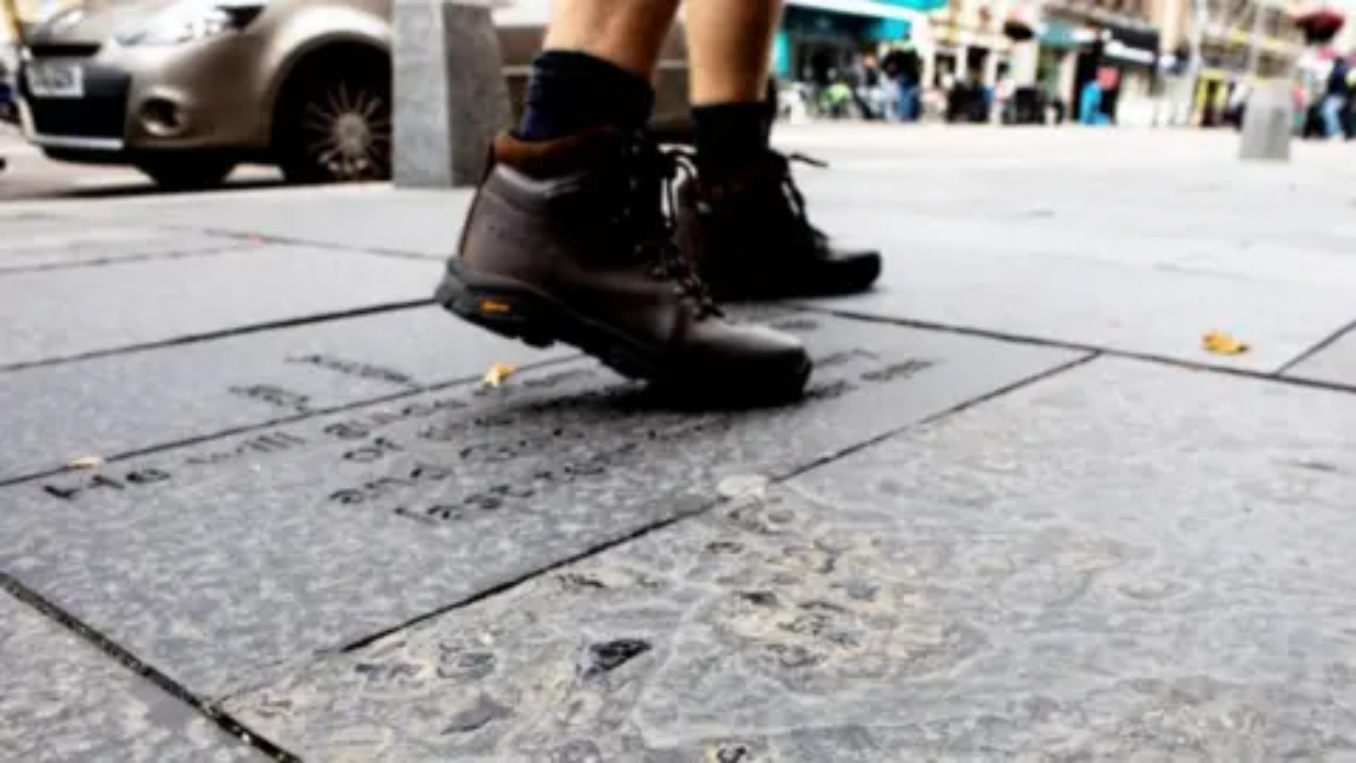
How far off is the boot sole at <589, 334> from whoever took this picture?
4.8 ft.
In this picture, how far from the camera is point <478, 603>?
3.7 ft.
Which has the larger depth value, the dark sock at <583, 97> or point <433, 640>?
The dark sock at <583, 97>.
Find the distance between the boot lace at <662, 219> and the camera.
5.0 ft.
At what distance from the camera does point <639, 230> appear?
4.9 ft.
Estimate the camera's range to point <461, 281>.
4.8 ft.
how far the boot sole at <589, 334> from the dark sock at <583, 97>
0.6 ft.
